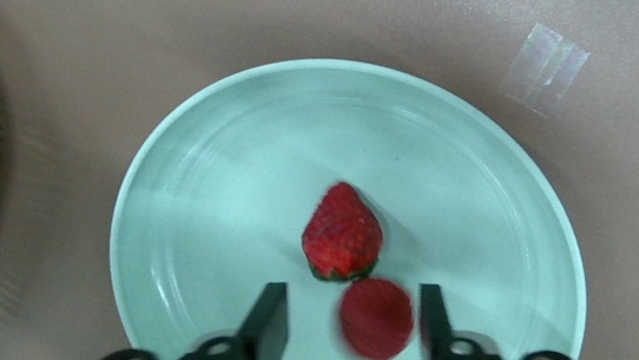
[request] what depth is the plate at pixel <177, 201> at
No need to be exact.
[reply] 0.20 m
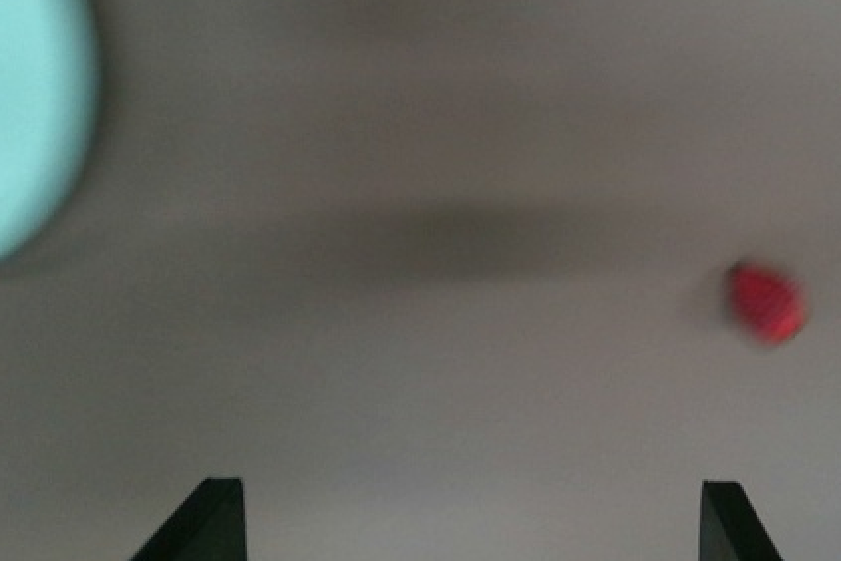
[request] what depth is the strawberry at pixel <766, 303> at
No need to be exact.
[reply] 0.34 m
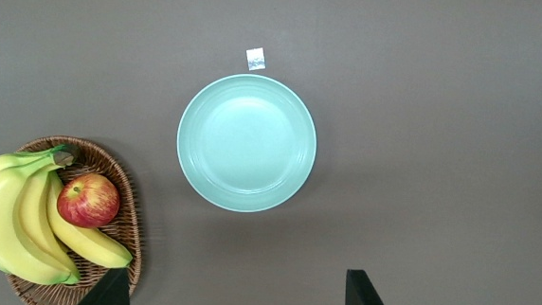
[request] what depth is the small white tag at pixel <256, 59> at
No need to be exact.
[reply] 0.54 m
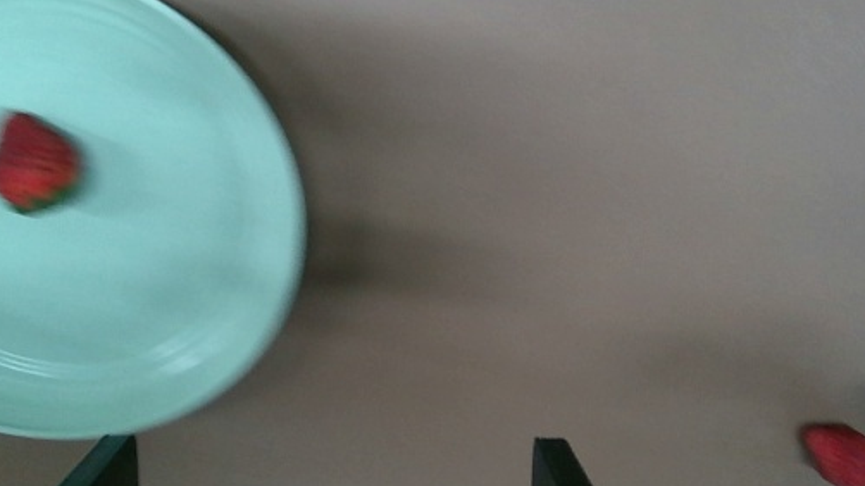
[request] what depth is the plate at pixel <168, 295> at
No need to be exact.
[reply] 0.29 m
